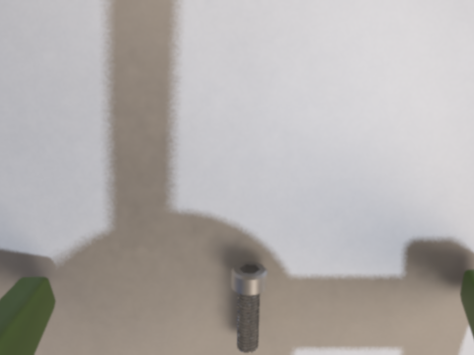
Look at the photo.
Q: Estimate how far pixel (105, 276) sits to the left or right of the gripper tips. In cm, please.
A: Left 4 cm
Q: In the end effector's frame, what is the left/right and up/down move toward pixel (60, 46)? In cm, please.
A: Left 5 cm, then up 6 cm
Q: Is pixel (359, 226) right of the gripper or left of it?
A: Right
